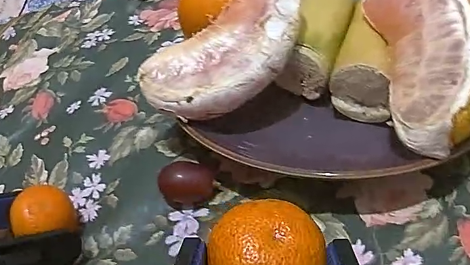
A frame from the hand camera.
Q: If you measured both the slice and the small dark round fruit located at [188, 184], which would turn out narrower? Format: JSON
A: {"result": "small dark round fruit"}
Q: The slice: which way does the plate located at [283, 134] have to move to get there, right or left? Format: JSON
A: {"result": "right"}
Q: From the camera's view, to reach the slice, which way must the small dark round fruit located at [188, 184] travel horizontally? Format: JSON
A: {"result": "right"}
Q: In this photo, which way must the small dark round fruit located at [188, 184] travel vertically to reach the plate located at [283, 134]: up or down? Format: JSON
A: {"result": "up"}
